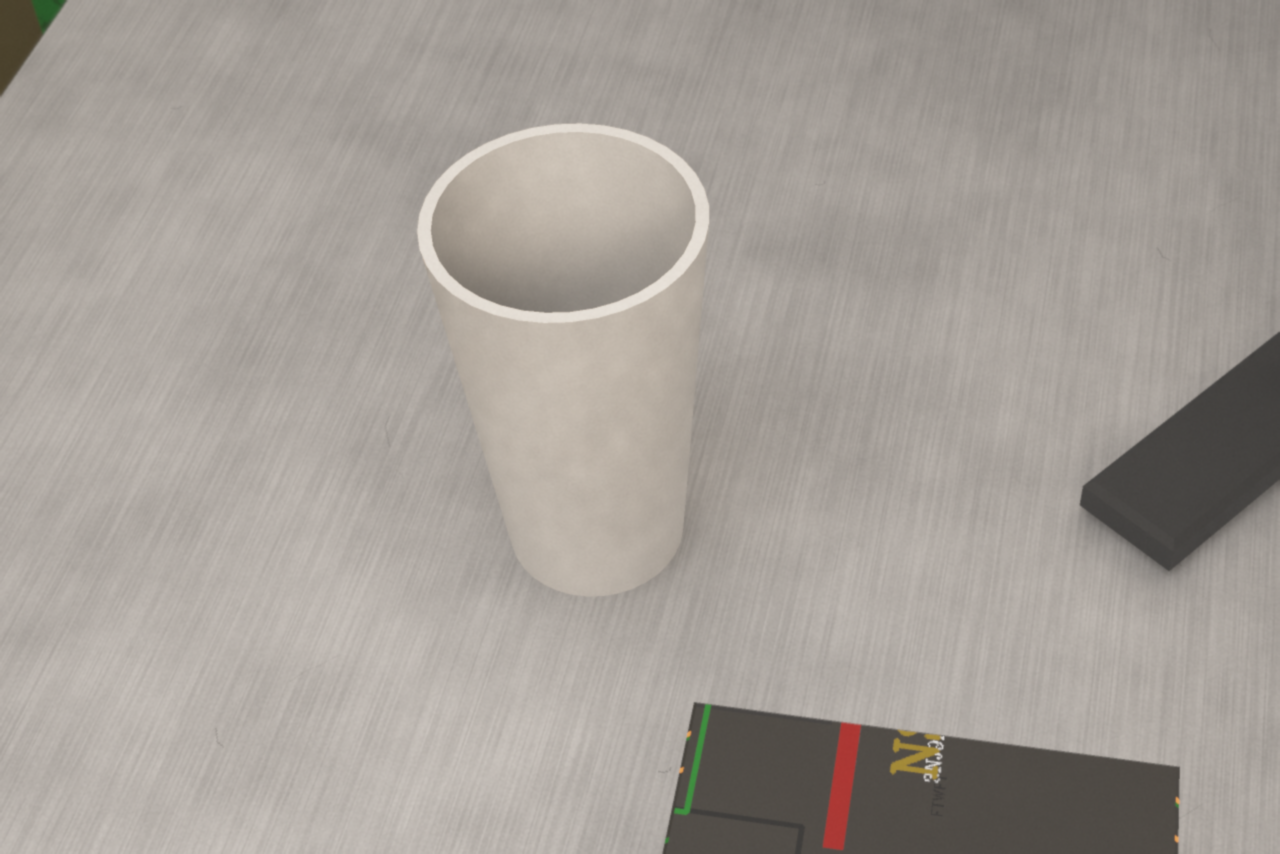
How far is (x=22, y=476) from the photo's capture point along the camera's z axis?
0.558m

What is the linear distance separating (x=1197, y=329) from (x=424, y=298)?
0.738 ft

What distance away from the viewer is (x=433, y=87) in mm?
663

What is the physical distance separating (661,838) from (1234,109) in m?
0.314

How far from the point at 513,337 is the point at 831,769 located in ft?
0.377

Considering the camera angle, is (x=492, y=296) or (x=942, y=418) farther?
(x=942, y=418)

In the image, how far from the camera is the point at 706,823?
403mm

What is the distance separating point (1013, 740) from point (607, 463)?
11.9cm

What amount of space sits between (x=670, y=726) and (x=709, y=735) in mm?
77

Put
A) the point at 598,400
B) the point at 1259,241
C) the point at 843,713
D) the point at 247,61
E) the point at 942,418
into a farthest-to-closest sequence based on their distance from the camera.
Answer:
the point at 247,61 > the point at 1259,241 > the point at 942,418 > the point at 843,713 > the point at 598,400

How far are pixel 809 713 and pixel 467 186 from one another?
153 mm

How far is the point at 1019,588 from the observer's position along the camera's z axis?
51.5cm

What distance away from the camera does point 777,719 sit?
41.8 centimetres

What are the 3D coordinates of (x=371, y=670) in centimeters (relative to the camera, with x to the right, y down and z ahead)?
(-6.8, 6.2, 50.8)

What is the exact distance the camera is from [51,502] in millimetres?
551

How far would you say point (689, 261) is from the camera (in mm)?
441

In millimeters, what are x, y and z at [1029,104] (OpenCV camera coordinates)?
(125, -103, 641)

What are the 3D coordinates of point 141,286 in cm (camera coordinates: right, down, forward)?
(-15.1, -4.3, 60.6)

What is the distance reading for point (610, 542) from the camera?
1.642 feet

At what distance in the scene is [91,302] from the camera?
0.603 meters

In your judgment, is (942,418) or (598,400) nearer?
(598,400)

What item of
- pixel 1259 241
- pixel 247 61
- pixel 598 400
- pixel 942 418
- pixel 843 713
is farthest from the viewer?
pixel 247 61
